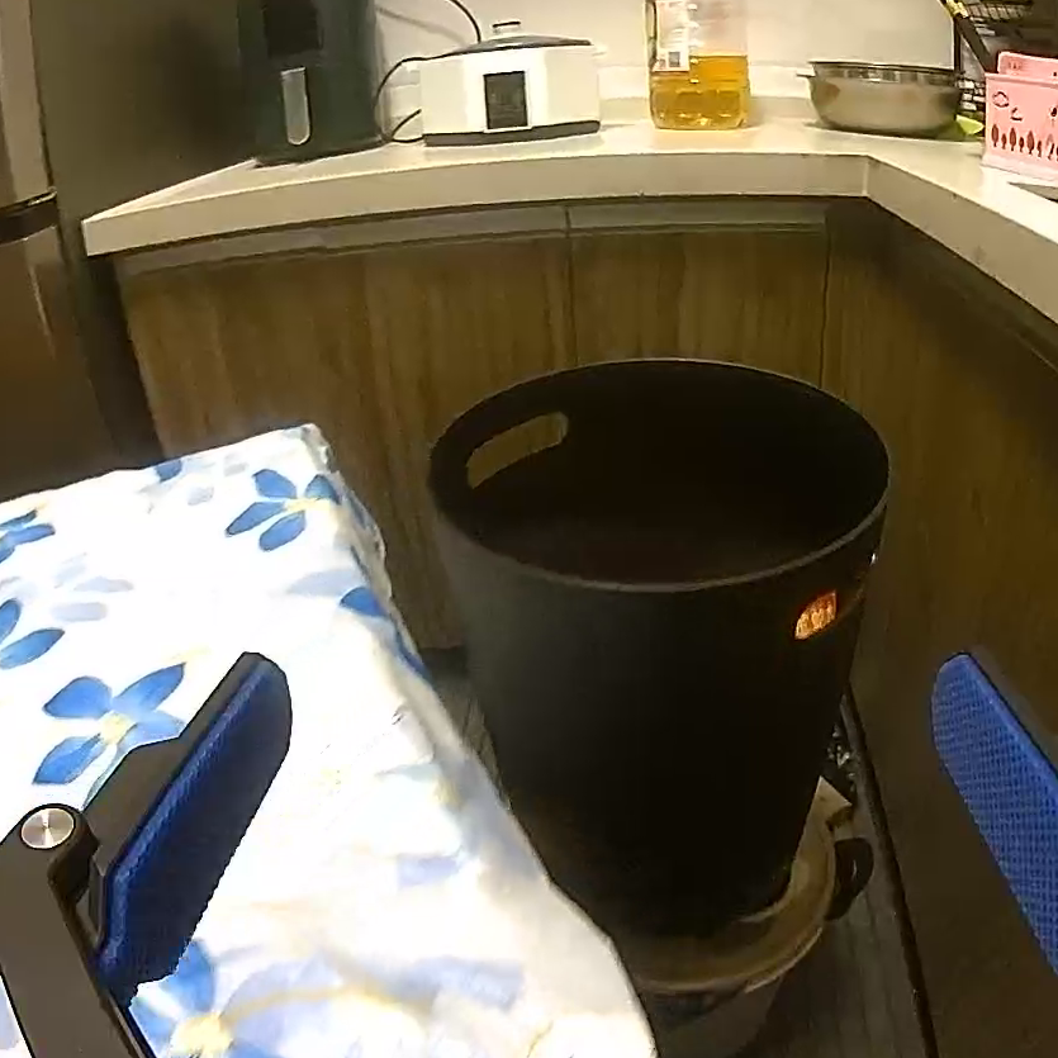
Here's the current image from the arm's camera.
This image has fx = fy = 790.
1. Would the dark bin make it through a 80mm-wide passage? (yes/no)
no
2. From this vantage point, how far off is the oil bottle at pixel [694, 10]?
approx. 1030mm
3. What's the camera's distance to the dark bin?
approx. 513mm
